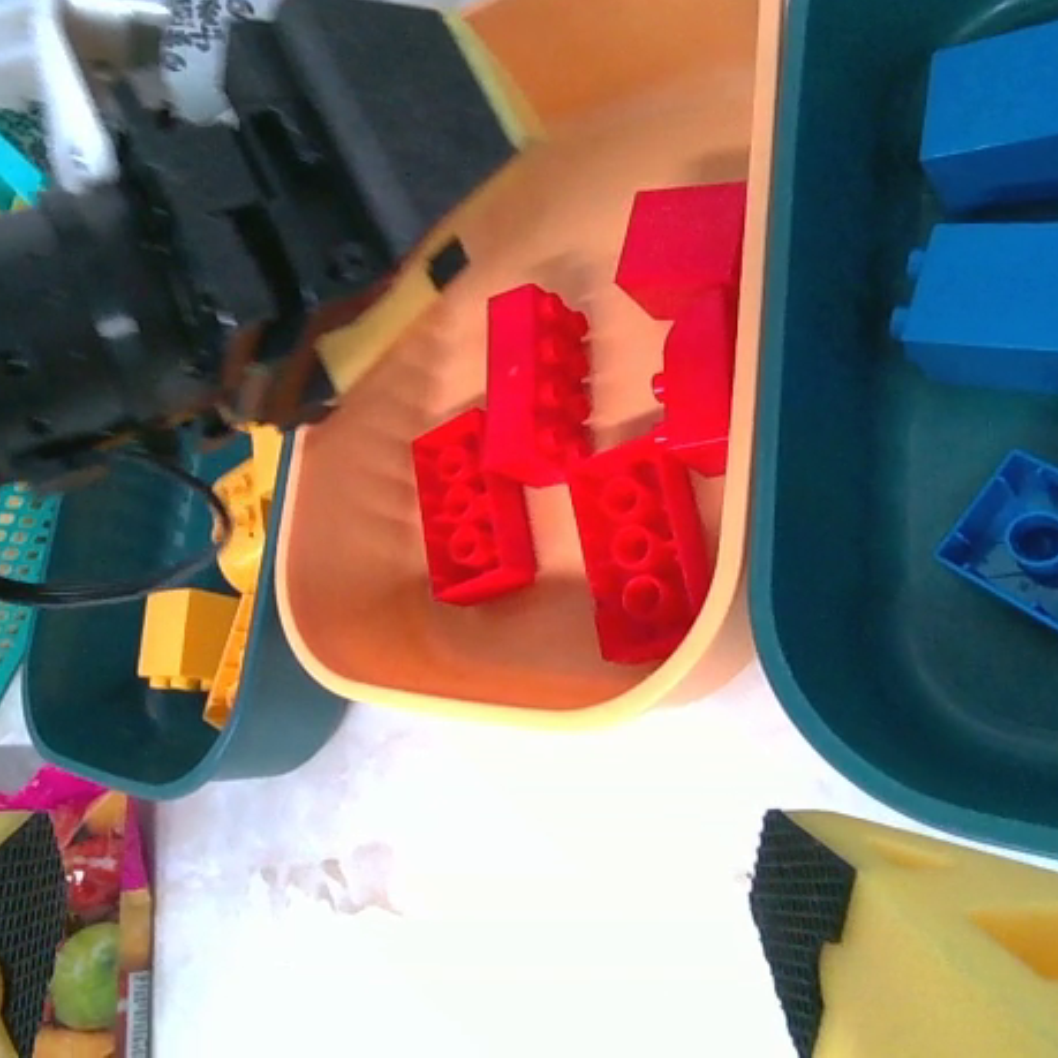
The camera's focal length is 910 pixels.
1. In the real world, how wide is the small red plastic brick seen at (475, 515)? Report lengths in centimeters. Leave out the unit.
3.7
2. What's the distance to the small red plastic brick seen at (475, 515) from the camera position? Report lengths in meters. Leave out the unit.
0.317
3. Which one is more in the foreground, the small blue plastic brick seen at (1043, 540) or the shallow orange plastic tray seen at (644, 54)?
small blue plastic brick
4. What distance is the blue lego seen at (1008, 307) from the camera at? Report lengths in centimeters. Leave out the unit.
21.3
